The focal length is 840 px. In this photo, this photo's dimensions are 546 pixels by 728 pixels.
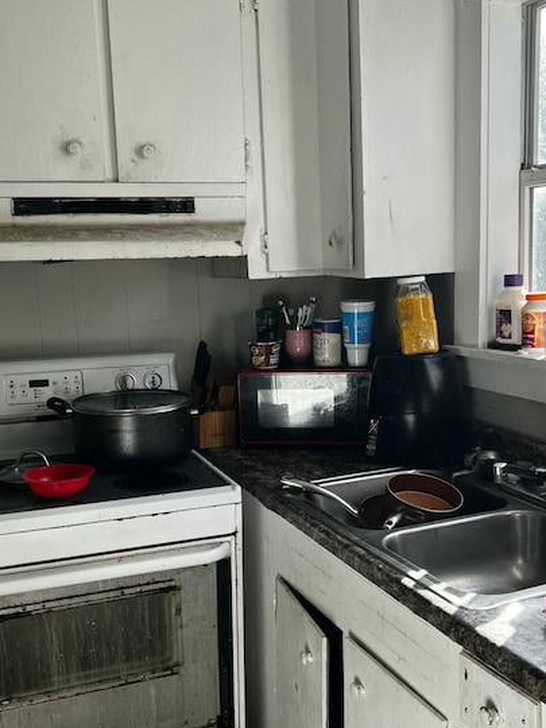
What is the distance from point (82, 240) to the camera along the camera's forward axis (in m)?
2.08

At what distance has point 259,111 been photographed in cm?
223

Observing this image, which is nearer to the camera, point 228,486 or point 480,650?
point 480,650

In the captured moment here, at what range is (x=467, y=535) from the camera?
1.72 m

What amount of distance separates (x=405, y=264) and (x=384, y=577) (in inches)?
39.0

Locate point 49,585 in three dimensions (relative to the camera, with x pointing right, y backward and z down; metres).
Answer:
(-0.48, -1.77, 0.47)

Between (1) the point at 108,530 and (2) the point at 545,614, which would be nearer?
(2) the point at 545,614

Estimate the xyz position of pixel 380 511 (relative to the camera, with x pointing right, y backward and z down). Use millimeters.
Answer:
(244, -1885, 334)

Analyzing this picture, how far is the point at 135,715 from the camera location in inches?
74.0

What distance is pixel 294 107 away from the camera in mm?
2264

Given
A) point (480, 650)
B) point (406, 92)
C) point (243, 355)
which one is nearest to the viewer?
point (480, 650)

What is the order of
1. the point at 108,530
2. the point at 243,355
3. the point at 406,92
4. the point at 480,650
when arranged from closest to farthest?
the point at 480,650
the point at 108,530
the point at 406,92
the point at 243,355

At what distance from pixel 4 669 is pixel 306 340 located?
119 centimetres

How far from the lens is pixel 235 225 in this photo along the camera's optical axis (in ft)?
7.25

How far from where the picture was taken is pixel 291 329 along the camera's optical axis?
2451 millimetres

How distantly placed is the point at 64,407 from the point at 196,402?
0.43m

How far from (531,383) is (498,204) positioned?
46cm

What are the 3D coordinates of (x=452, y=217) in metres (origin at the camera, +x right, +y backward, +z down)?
(0.47, -2.22, -0.38)

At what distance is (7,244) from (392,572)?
1.20m

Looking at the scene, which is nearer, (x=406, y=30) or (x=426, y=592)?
(x=426, y=592)

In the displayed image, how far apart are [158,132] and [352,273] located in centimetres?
61

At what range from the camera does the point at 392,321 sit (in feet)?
8.54

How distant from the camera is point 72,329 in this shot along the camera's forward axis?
2472mm
